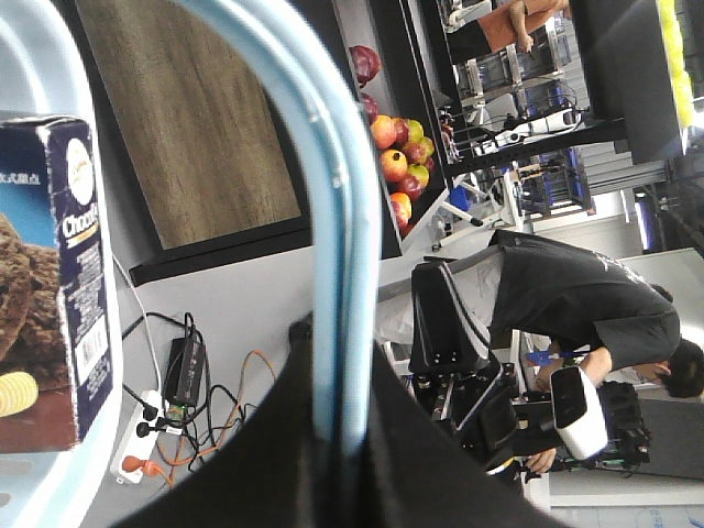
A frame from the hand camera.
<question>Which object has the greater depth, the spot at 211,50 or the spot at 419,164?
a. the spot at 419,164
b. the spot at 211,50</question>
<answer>a</answer>
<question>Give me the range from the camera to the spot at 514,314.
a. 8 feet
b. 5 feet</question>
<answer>b</answer>
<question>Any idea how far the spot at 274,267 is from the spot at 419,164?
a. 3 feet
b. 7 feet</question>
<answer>a</answer>
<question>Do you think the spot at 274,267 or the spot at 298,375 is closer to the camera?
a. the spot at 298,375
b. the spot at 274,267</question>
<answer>a</answer>
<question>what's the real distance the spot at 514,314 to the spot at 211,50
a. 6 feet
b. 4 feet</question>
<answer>b</answer>
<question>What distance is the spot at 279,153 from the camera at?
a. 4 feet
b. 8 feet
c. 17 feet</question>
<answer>a</answer>
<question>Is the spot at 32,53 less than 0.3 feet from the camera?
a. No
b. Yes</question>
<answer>a</answer>
